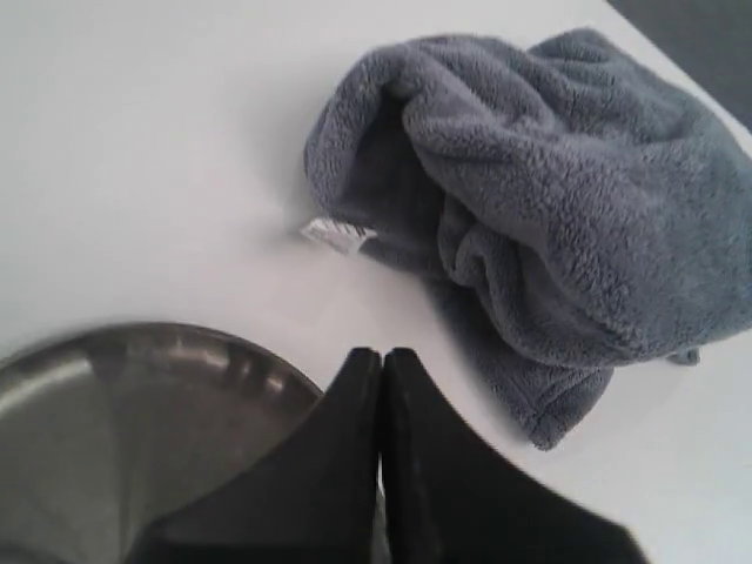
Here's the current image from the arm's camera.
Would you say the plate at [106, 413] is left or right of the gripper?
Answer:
left
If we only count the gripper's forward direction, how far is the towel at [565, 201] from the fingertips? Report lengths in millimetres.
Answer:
132
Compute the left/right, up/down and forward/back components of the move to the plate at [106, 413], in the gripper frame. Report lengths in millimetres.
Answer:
left: 142 / down: 111 / forward: 162
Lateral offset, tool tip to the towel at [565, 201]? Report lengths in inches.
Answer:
right: 3.1
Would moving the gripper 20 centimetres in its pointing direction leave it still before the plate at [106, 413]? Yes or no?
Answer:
No
